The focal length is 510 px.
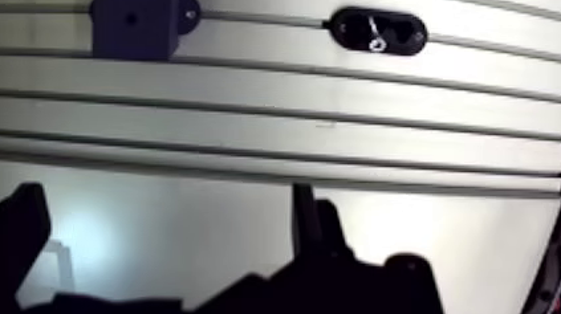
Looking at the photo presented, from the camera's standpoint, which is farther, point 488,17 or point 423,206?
point 423,206

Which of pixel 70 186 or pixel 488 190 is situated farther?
pixel 488 190

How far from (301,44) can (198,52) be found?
109mm

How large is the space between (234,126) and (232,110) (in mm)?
18

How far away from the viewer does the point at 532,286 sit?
0.662 metres

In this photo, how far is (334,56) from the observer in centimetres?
53.3

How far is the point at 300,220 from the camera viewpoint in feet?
0.472

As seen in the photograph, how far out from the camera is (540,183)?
1.985 ft

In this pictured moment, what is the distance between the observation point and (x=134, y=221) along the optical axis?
0.583 metres

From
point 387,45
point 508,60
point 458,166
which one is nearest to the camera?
point 387,45

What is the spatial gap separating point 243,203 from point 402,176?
189 millimetres

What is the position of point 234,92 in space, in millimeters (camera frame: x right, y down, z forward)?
(-50, -70, 542)

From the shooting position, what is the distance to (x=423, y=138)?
57.3cm

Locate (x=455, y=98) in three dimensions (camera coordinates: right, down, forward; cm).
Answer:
(20.1, -6.6, 55.7)

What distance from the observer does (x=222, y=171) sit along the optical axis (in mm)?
576

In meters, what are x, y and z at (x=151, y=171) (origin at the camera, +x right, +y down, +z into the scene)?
(-0.145, 0.017, 0.564)

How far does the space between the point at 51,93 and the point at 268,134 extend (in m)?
0.254

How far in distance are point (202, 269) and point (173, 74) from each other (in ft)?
0.789

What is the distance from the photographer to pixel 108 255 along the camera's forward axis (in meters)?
0.599

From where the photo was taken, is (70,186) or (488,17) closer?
(488,17)

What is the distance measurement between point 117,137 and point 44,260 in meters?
0.203

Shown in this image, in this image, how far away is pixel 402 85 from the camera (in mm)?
549

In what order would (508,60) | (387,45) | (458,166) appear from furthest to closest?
(458,166) → (508,60) → (387,45)
